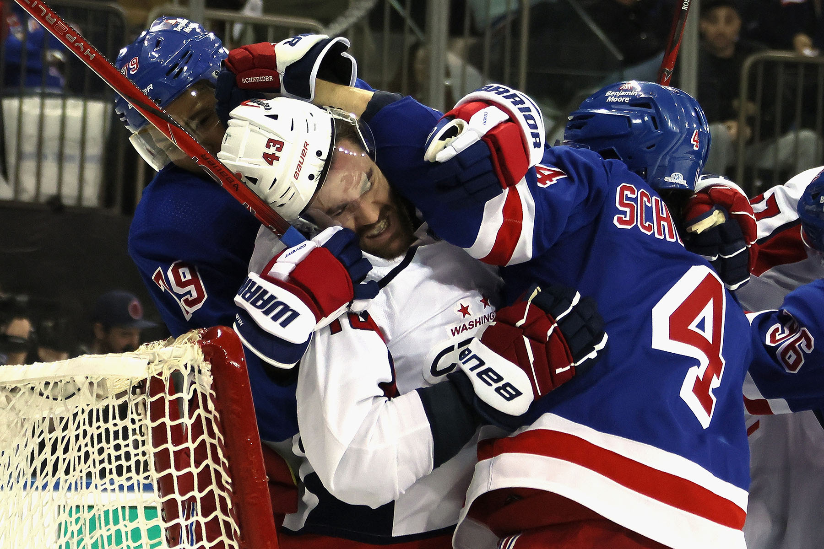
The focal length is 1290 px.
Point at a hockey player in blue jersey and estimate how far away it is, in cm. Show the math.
Location: (181, 194)
Edge pixels: (181, 332), (203, 29)
Span in pixels = √((203 − 181)² + (332 − 29)²) = 304 px
Actual span ≈ 66.0 cm
Depth = focal length × actual span ÷ span in pixels = 1290 × 66.0 ÷ 304 = 280.1 cm
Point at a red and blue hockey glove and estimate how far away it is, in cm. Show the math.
Location: (529, 353)
Edge pixels: (466, 401), (593, 302)
Span in pixels = √((593 − 466)² + (401 − 302)²) = 161 px
Actual span ≈ 29.0 cm
Depth = focal length × actual span ÷ span in pixels = 1290 × 29.0 ÷ 161 = 232.4 cm
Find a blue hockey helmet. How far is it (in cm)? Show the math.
Location: (644, 131)
Edge pixels: (578, 107), (707, 153)
Span in pixels = √((707 − 578)² + (153 − 107)²) = 137 px
Actual span ≈ 28.2 cm
Depth = focal length × actual span ÷ span in pixels = 1290 × 28.2 ÷ 137 = 265.5 cm
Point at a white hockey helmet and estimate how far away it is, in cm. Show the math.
Location: (280, 150)
Edge pixels: (254, 100), (305, 207)
Span in pixels = √((305 − 254)² + (207 − 100)²) = 119 px
Actual span ≈ 21.3 cm
Depth = focal length × actual span ÷ span in pixels = 1290 × 21.3 ÷ 119 = 230.9 cm
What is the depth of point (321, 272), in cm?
225.9
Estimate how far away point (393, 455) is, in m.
2.300
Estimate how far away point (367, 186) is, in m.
2.416
